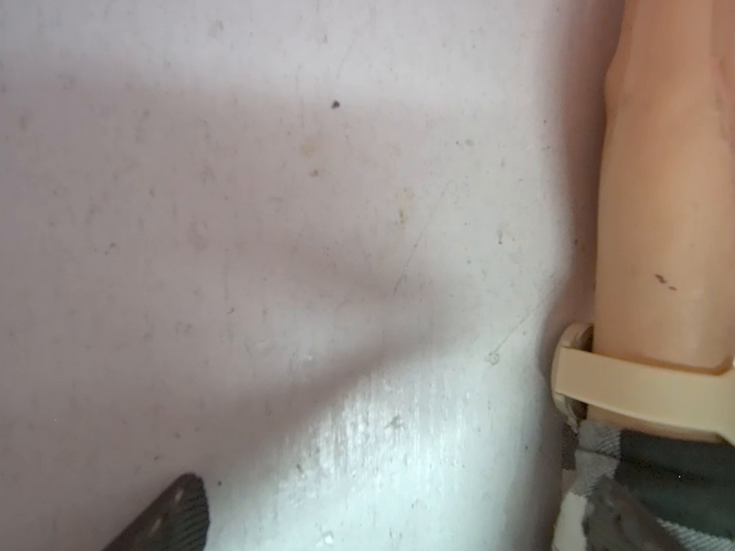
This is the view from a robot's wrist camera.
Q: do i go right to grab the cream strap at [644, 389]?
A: Yes.
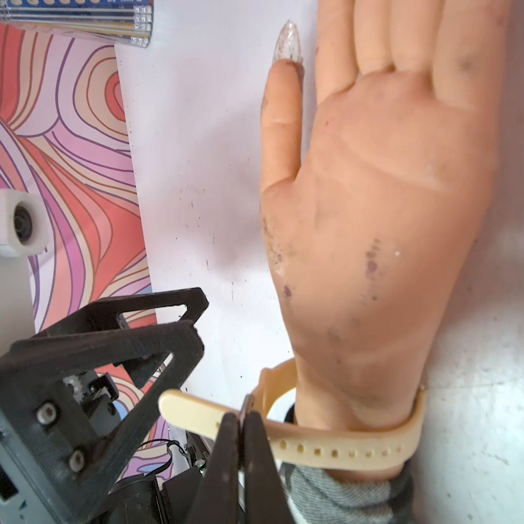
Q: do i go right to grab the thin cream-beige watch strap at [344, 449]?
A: Yes.
